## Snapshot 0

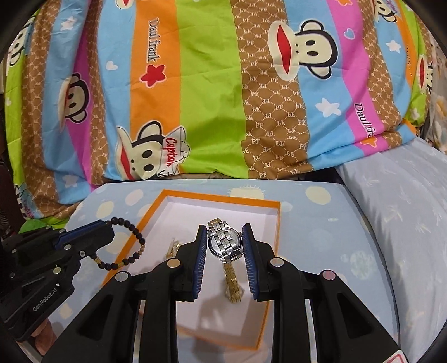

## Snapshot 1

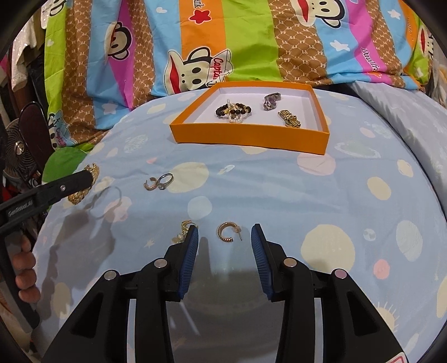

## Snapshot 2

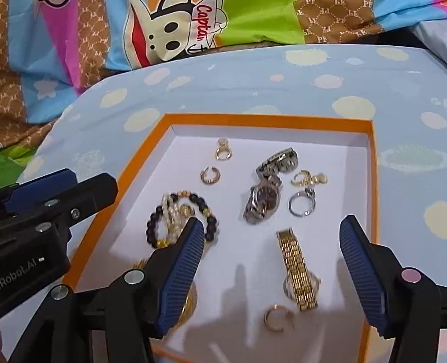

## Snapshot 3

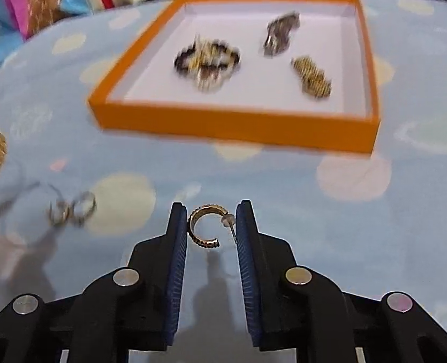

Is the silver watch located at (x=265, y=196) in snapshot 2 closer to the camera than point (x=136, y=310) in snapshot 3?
No.
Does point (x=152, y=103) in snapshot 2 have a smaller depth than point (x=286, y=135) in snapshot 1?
No.
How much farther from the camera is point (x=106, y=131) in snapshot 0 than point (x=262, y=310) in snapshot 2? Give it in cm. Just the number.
23.4
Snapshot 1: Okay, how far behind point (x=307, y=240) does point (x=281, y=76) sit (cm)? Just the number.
24.9
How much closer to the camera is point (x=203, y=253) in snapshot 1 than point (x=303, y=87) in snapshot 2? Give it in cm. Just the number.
17.3
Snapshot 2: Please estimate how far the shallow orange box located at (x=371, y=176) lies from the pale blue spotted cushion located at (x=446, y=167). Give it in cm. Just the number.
8.1
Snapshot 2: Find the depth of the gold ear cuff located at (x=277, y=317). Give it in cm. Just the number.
15.6
